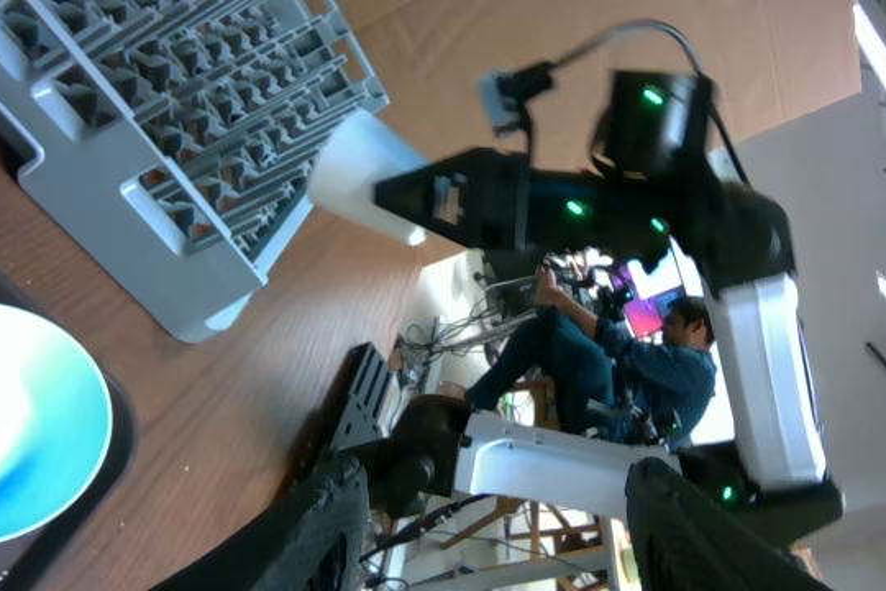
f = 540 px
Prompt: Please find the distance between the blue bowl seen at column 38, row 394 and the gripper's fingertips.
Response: 34.4 centimeters

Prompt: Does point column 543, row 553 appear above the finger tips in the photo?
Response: no

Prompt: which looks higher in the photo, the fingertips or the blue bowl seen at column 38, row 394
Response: the blue bowl seen at column 38, row 394

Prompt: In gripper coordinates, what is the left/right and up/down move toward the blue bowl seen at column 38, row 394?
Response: left: 26.9 centimeters and down: 11.6 centimeters

